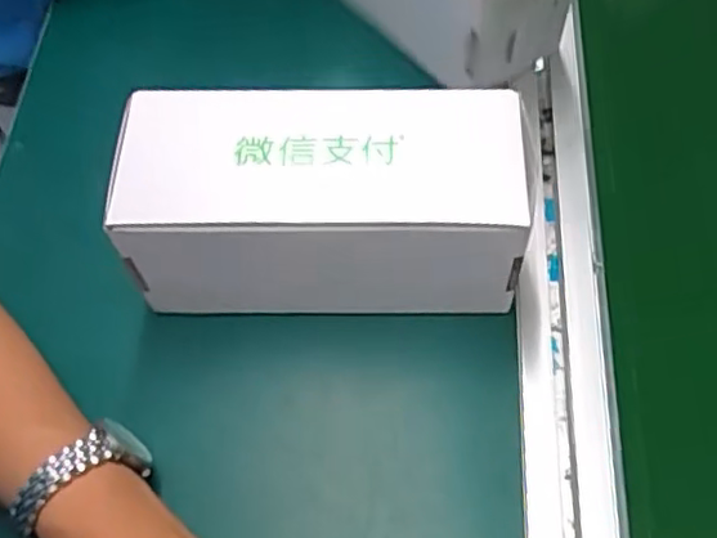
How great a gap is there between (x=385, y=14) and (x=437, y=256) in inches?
7.51

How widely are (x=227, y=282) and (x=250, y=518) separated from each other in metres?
0.11

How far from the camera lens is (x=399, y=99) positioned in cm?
35.8

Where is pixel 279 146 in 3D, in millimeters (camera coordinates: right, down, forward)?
(-35, -54, 347)

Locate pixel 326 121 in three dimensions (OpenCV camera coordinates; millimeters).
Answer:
(-14, -66, 351)

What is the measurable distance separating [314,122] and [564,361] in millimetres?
178

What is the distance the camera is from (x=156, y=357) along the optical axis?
0.40 m

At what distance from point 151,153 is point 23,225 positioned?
135 mm

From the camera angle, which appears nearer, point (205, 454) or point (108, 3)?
point (205, 454)

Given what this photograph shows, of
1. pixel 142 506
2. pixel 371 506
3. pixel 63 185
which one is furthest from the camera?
pixel 63 185

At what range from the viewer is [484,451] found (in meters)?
0.37

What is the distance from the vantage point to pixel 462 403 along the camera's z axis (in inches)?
14.98

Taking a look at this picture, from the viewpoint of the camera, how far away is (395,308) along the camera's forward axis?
396 millimetres

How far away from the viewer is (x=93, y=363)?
1.304 ft

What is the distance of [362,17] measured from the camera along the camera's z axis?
1.602 feet

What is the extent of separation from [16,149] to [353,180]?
0.25 metres

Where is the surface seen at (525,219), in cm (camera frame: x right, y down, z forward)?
(7.0, -2.1, 32.6)

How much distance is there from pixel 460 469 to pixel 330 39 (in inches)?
10.94

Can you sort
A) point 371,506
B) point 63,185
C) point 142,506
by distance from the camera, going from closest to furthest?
point 142,506 → point 371,506 → point 63,185

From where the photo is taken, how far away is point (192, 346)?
0.40 meters

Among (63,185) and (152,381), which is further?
(63,185)

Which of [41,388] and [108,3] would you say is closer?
[41,388]

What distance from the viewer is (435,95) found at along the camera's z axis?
36.0 cm
